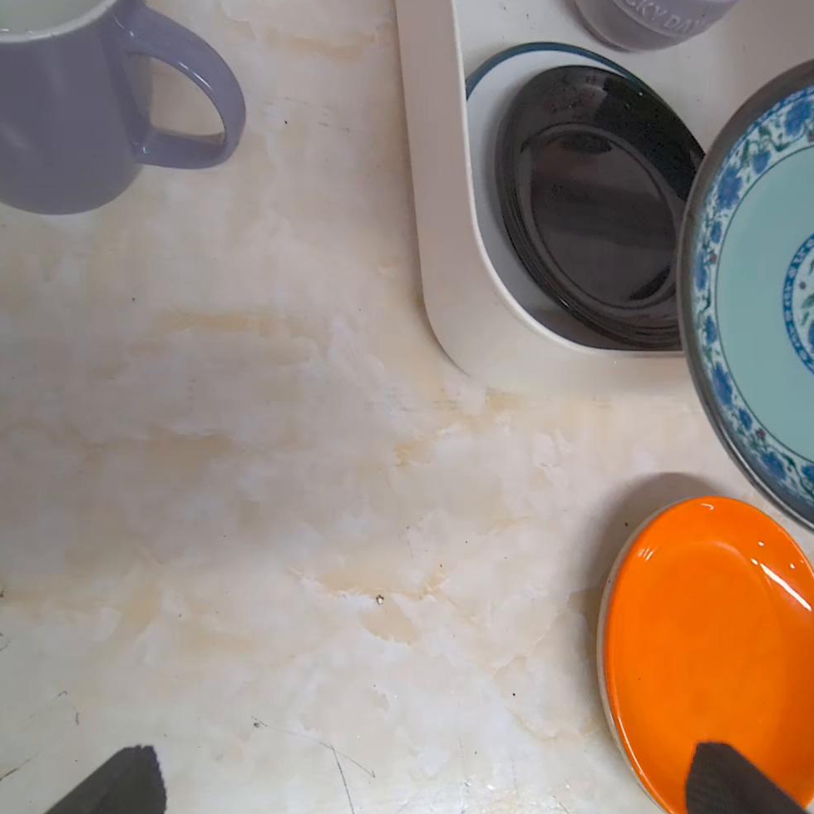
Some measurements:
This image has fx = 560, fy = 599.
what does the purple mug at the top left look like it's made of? it looks like it's made of glazed ceramic.
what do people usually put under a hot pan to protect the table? a trivet or heat mat
How far left or right, up or down, and forward or back must the fingertips move to reach the lavender ceramic mug at pixel [18, 101]? Left 11.7 centimeters / up 10.4 centimeters / forward 13.4 centimeters
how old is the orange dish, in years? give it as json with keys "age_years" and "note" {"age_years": null, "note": "can't tell the dish's age from a photo"}
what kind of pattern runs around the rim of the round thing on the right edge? blue floral pattern
